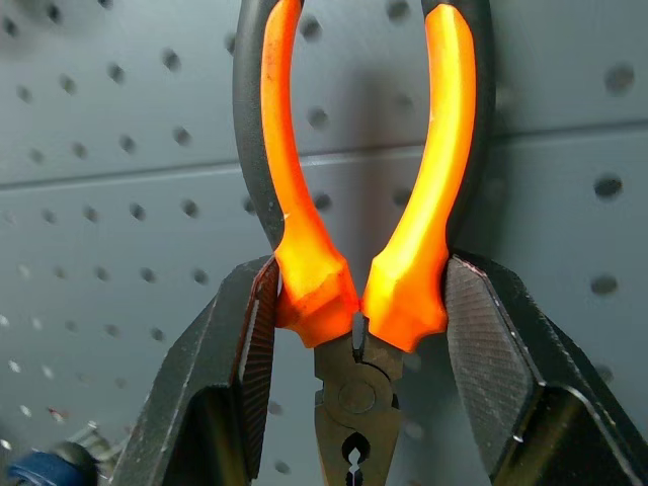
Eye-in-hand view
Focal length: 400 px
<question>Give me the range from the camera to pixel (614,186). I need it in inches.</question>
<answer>3.8 inches</answer>
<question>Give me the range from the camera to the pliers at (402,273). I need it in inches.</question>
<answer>3.3 inches</answer>
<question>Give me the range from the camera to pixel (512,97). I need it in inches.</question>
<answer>3.8 inches</answer>
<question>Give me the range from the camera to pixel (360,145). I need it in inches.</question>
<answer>4.6 inches</answer>
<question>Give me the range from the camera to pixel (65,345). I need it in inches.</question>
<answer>7.0 inches</answer>
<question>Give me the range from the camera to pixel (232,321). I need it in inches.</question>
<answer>2.7 inches</answer>
